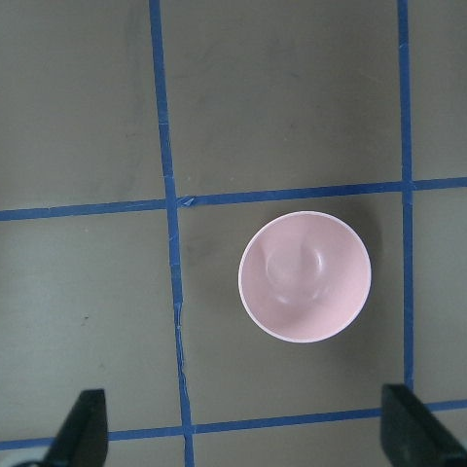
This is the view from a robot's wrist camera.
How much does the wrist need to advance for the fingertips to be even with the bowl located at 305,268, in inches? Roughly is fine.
~11 in

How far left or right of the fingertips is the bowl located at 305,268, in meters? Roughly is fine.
Right 0.08 m

